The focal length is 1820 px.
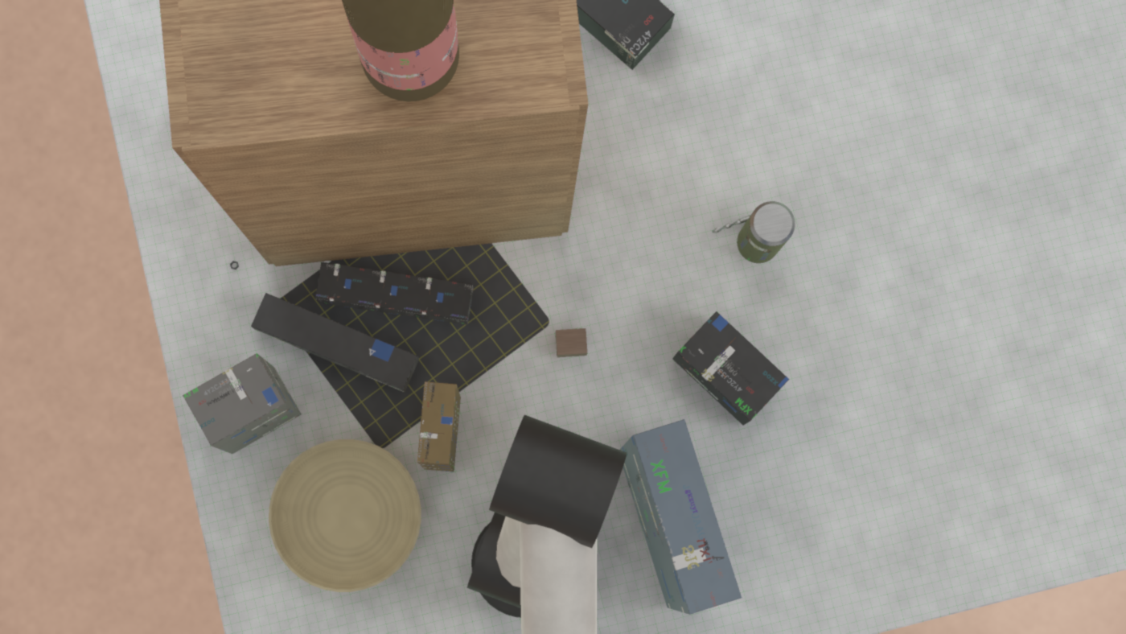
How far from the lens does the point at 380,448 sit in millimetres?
2155

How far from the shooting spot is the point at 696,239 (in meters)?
2.24

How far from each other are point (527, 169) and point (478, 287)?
412 mm

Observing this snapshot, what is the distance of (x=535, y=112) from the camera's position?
161.3 cm

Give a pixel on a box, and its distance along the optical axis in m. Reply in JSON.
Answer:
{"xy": [730, 368], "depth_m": 2.152}

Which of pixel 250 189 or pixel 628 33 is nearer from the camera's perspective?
pixel 250 189

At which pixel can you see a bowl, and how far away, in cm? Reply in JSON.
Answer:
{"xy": [344, 515], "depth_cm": 218.3}

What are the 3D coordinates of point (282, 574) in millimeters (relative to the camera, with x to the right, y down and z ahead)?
(-336, 309, 2176)

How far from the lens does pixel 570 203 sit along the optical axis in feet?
6.75

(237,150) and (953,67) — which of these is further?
(953,67)

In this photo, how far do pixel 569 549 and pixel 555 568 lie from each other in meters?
0.03

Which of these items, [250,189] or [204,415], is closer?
[250,189]

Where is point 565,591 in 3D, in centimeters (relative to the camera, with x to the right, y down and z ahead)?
(0.3, 26.7, 176.4)

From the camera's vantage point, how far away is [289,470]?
2.15 meters

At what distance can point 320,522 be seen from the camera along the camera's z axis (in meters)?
2.18

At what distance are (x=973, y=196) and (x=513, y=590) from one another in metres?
0.77

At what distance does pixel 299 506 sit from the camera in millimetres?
2177

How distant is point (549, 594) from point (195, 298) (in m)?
0.69

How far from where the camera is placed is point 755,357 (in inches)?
84.84
